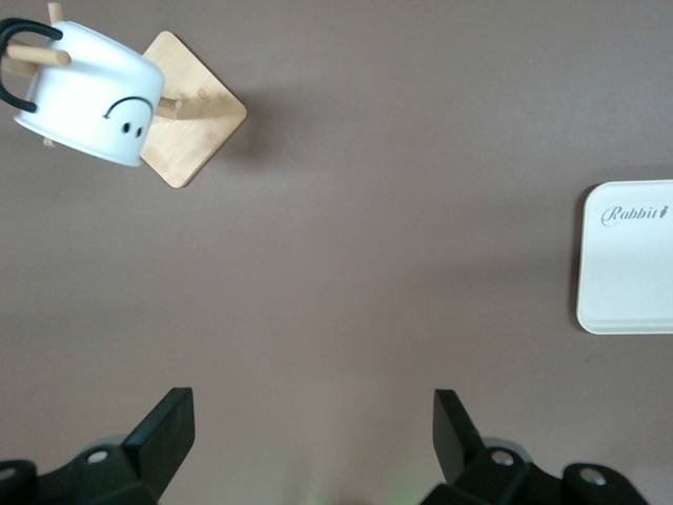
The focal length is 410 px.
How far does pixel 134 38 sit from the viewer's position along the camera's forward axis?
577 millimetres

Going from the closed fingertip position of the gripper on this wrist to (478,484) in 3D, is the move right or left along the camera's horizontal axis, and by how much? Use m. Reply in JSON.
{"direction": "right", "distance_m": 0.042}

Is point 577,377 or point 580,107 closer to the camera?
point 580,107

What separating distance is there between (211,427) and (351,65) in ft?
2.011

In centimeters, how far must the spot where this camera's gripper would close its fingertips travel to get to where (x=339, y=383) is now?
50.7

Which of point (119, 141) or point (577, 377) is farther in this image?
point (577, 377)

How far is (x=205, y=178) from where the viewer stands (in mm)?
606

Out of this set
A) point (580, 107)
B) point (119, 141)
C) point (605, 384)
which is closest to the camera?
point (119, 141)

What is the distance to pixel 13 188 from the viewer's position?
63.5 centimetres

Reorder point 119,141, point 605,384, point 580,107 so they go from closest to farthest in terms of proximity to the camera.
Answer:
1. point 119,141
2. point 580,107
3. point 605,384

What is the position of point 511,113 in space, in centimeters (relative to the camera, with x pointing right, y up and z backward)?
(23.5, 19.7, -55.6)

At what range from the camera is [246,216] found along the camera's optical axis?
61.2 centimetres

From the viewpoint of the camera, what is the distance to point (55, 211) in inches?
25.05

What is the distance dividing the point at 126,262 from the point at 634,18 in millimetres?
793

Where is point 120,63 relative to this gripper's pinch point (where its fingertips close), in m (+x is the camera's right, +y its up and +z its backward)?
(-0.160, 0.212, -0.148)

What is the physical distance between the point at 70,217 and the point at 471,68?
63.8 centimetres

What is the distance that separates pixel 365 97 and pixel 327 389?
17.67 inches

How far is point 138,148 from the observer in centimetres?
36.1

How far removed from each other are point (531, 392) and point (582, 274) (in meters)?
0.199

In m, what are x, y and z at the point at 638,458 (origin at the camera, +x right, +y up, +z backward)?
(0.469, -0.316, -0.635)

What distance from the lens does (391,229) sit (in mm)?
599

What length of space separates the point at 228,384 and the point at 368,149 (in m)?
0.434

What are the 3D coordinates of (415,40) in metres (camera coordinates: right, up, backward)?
(0.103, 0.293, -0.548)

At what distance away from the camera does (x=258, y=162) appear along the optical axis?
1.954ft

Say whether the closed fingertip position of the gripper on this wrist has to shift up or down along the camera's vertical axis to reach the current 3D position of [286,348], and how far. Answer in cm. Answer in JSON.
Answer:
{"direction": "down", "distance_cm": 8.4}

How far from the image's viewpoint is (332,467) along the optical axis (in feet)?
2.239

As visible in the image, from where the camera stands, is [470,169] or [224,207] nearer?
[470,169]
